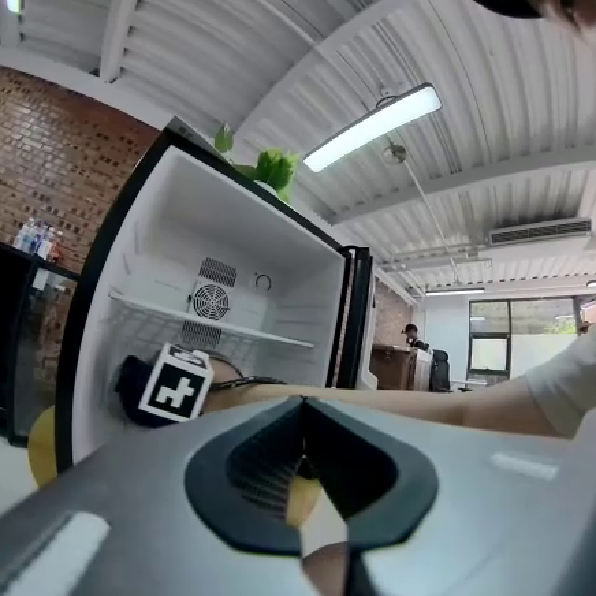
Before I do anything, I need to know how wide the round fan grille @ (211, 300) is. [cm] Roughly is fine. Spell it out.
Seven centimetres
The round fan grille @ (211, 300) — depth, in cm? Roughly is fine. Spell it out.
Forty-three centimetres
